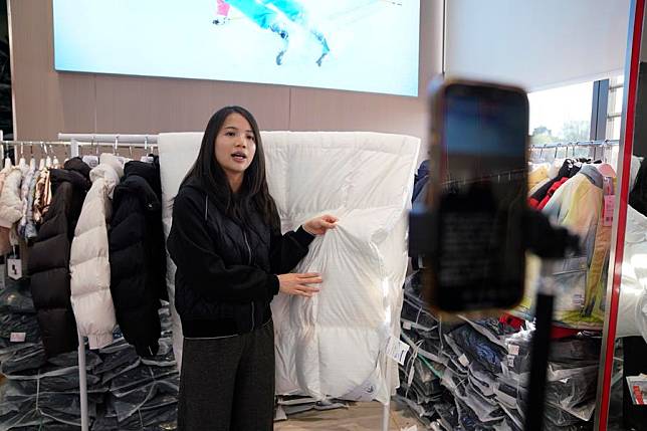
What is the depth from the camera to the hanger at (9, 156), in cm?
158.9
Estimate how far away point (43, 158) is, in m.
1.636
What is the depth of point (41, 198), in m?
1.533
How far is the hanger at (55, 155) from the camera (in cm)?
179.2
